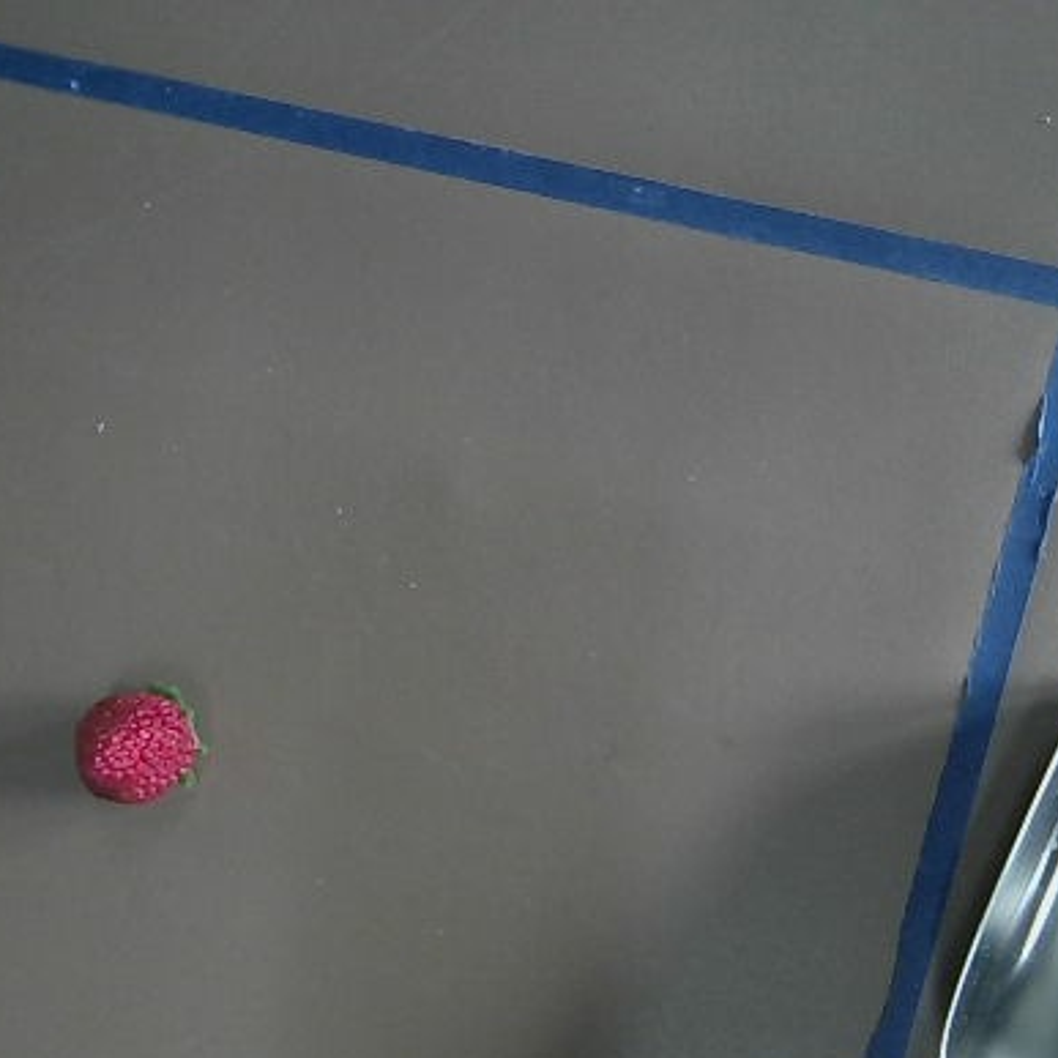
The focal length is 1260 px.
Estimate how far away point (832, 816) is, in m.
0.349
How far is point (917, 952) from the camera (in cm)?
34.8
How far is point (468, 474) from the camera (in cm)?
35.6
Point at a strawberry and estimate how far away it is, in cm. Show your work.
Location: (140, 750)
Edge pixels: (118, 693), (154, 799)
Apparent span = sqrt((154 - 118)^2 + (799 - 693)^2) = 112 px
Physical span ≈ 3.1 cm
Distance from the camera = focal length * physical span / apparent span = 1260 * 3.1 / 112 = 34.9 cm
